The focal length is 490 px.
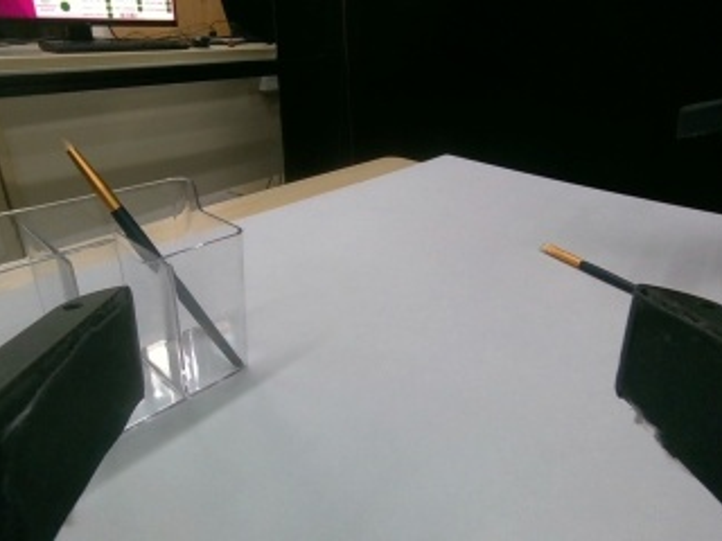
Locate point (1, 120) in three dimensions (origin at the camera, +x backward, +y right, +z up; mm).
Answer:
(-1214, -949, 396)

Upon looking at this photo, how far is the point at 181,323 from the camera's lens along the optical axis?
234 millimetres

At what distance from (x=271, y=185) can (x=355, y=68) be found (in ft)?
2.248

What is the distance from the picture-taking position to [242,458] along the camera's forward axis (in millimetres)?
223

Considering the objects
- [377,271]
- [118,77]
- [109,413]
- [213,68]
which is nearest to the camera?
[109,413]

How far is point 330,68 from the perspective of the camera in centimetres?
153.9

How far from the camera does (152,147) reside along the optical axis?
1.595 m

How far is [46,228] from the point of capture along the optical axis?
0.221 metres

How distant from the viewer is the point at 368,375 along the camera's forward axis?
0.284 metres

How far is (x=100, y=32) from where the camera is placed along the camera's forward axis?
5.594ft

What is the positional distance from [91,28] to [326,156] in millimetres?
950

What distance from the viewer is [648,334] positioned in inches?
3.03

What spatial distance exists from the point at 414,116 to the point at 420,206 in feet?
3.622

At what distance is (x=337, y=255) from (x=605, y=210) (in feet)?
1.083

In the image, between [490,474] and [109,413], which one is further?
[490,474]

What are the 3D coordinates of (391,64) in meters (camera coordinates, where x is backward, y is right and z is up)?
(-1.564, 0.095, 0.661)

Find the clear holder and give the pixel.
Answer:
(75,294)

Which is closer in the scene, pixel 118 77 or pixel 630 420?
pixel 630 420
